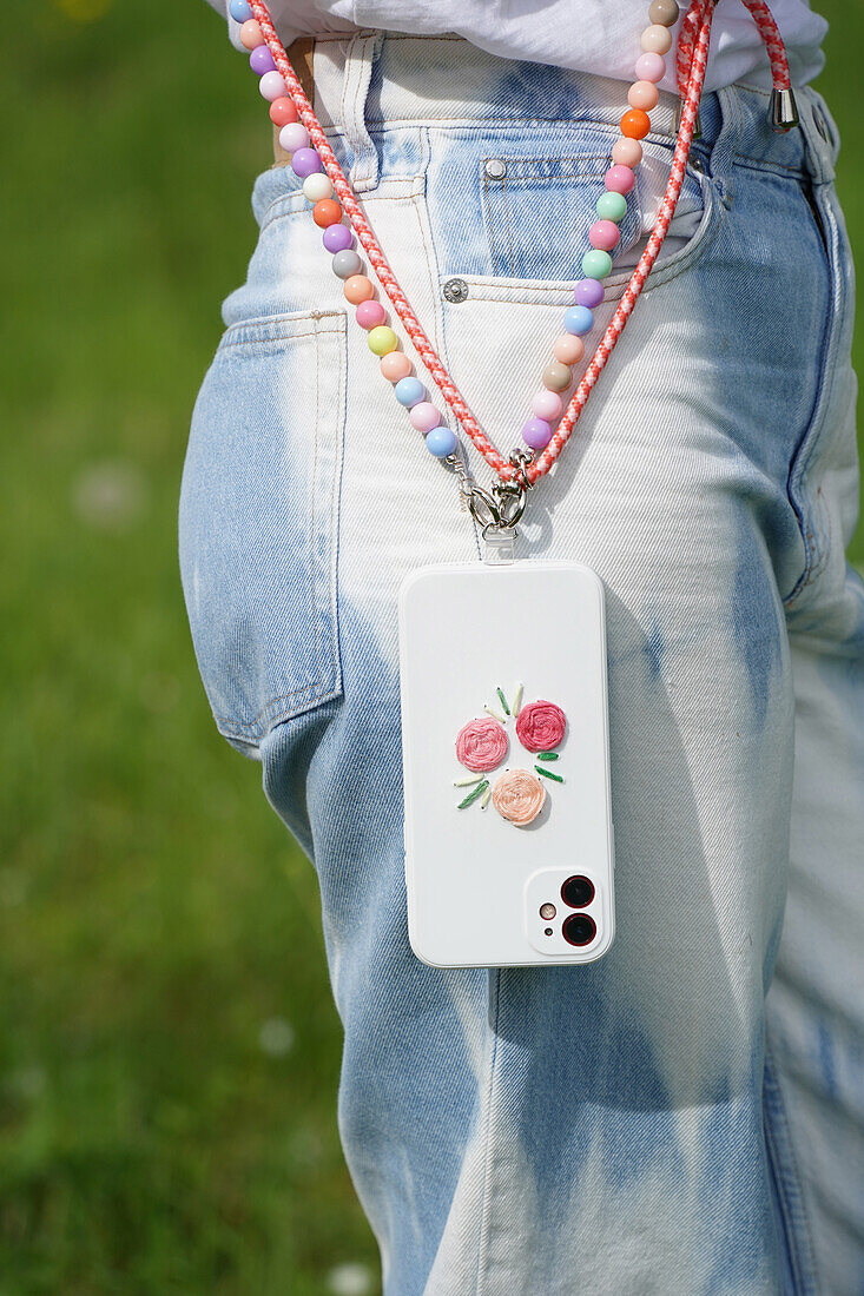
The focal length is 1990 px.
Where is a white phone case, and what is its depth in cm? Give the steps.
Location: (477, 841)
Edges: (501, 566), (513, 961)
Size in pixels = sqrt((513 - 501)^2 + (961 - 566)^2) = 395 px
True size ≈ 15.2 cm
Distance from the camera = focal length * true size / size in pixels = 1990 * 15.2 / 395 = 76.6 cm
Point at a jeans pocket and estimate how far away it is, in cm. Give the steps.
Location: (266, 520)
Edges: (255, 746), (278, 318)
Size in pixels = sqrt((278 - 255)^2 + (746 - 318)^2) = 429 px
True size ≈ 17.0 cm
Distance from the camera = focal length * true size / size in pixels = 1990 * 17.0 / 429 = 78.9 cm
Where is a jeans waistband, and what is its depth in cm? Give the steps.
Location: (539, 99)
Edges: (317, 83), (838, 138)
Size in pixels = sqrt((838 - 317)^2 + (138 - 83)^2) = 524 px
True size ≈ 20.5 cm
Distance from the camera = focal length * true size / size in pixels = 1990 * 20.5 / 524 = 77.9 cm
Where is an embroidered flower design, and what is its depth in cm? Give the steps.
Location: (494, 748)
Edges: (495, 808), (520, 685)
Size in pixels = sqrt((520 - 495)^2 + (808 - 685)^2) = 126 px
True size ≈ 4.9 cm
Distance from the camera = focal length * true size / size in pixels = 1990 * 4.9 / 126 = 77.4 cm
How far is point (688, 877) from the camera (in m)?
0.78
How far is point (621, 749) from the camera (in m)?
0.78
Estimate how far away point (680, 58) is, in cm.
78.0
